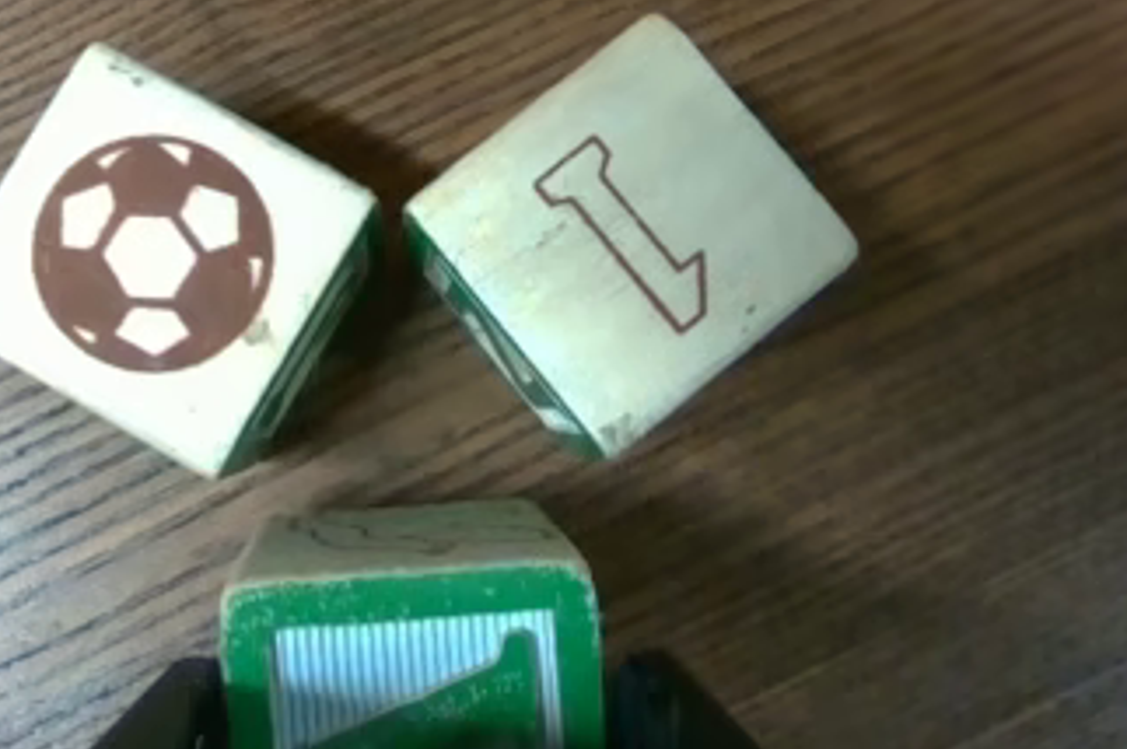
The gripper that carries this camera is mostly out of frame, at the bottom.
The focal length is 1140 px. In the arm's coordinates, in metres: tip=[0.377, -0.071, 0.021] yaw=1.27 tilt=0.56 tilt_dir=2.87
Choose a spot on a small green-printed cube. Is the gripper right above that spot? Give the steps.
Small green-printed cube: pixel (628, 232)
Where the gripper would land: (414, 719)
Offset right in the picture ~ 0.020 m
Offset up in the picture ~ 0.042 m
Picture right, in the arm's axes = (cos(yaw), sin(yaw)) = (cos(1.27), sin(1.27)) = (0.296, 0.955)
Picture up, in the arm's axes = (-sin(yaw), cos(yaw)) = (-0.955, 0.296)
Move = offset right * picture right + offset up * picture up = 0.020 * (0.296, 0.955) + 0.042 * (-0.955, 0.296) = (-0.034, 0.032) m
Goal = tip + move = (0.377, -0.071) + (-0.034, 0.032) = (0.343, -0.039) m
Distance to move = sqrt((-0.034)**2 + 0.032**2) = 0.047 m
Lined up (within 0.02 m)? 0.047 >= 0.02, so no
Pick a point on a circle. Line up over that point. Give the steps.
Circle: pixel (155, 239)
Where the gripper would land: (414, 719)
Offset right in the picture ~ -0.023 m
Offset up in the picture ~ 0.041 m
Picture right, in the arm's axes = (cos(yaw), sin(yaw)) = (cos(1.27), sin(1.27)) = (0.296, 0.955)
Picture up, in the arm's axes = (-sin(yaw), cos(yaw)) = (-0.955, 0.296)
Move = offset right * picture right + offset up * picture up = -0.023 * (0.296, 0.955) + 0.041 * (-0.955, 0.296) = (-0.046, -0.010) m
Goal = tip + move = (0.377, -0.071) + (-0.046, -0.010) = (0.331, -0.081) m
Distance to move = sqrt((-0.046)**2 + (-0.010)**2) = 0.047 m
Lined up before moving (within 0.02 m)? 0.047 >= 0.02, so no
